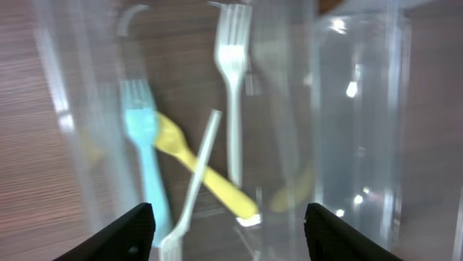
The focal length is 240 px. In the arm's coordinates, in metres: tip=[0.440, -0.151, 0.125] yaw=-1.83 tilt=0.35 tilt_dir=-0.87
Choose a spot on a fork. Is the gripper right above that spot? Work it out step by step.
Fork: pixel (139, 107)
Spot straight below the gripper: (202, 143)
Offset right in the picture ≈ -0.052 m
Offset up in the picture ≈ 0.036 m
Picture right, in the arm's axes = (cos(yaw), sin(yaw)) = (cos(-1.83), sin(-1.83)) = (-0.256, -0.967)
Picture up, in the arm's axes = (-sin(yaw), cos(yaw)) = (0.967, -0.256)
Move = offset right × picture right + offset up × picture up = -0.052 × (-0.256, -0.967) + 0.036 × (0.967, -0.256) = (0.048, 0.041) m
New position = tip + move = (0.440, -0.151) + (0.048, 0.041) = (0.488, -0.110) m
Length of the move = √(0.048² + 0.041²) = 0.063 m
Lined up (within 0.02 m)? 0.063 ≥ 0.02, so no
